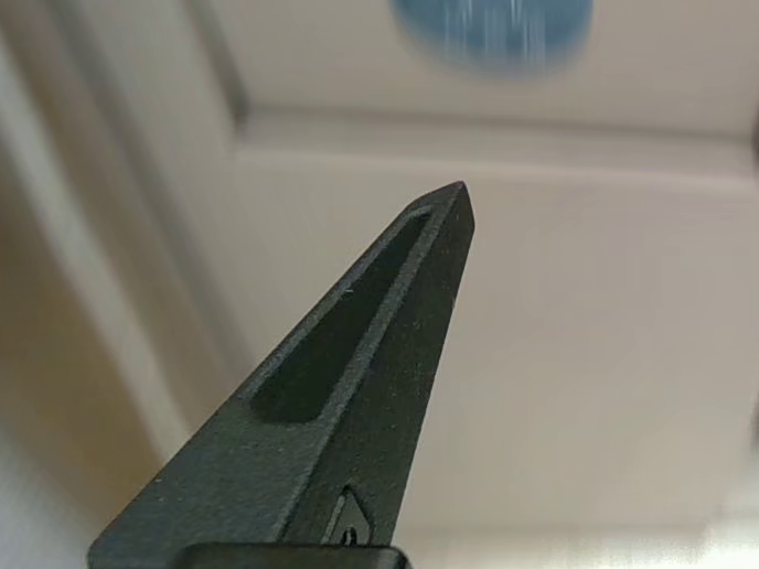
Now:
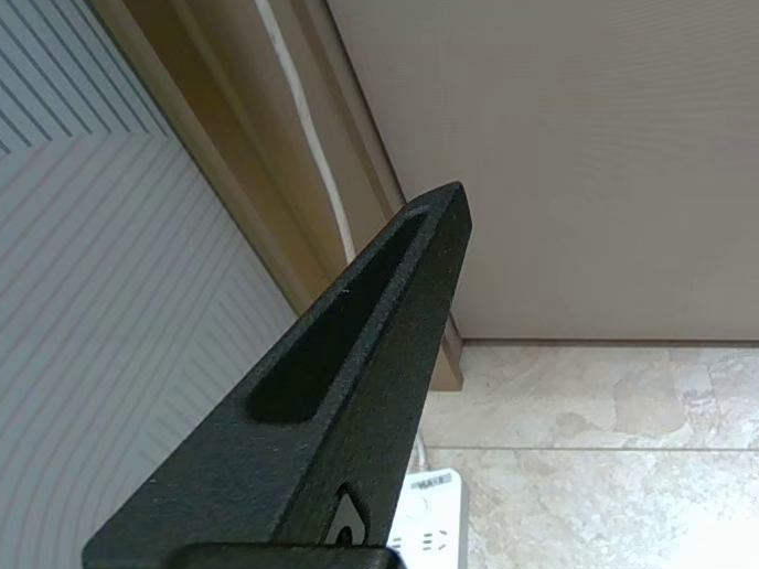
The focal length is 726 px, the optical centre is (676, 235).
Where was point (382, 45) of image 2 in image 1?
[261, 305]
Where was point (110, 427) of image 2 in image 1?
out of view
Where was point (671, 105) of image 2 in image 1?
[586, 351]
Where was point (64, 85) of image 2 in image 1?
out of view
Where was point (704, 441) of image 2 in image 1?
out of view
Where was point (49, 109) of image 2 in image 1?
out of view
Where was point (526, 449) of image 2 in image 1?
out of view
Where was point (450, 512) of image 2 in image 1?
out of view
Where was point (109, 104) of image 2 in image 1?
out of view
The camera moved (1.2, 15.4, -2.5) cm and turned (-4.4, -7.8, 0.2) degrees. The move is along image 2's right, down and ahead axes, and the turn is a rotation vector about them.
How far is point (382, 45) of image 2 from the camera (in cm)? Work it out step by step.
In image 1: (261, 305)
Lens distortion: small
With the camera's turn undone = (261, 305) rotated by (4.4, 7.8, -0.2) degrees = (385, 247)
Disparity in y = 247 − 45 = 202 px
Pixels from centre = 247 − 235 = 12 px
Depth = (focal length × move down − pixels from centre × move ahead) ÷ disparity = (726 × 15.4 − 12 × (-2.5)) ÷ 202 = (11180.4 − (-30)) ÷ 202 = 11210.4 ÷ 202 = 55.5 cm
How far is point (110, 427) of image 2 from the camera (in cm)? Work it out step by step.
In image 1: out of view, so can't triangulate
Depth ≈ 44.2 cm
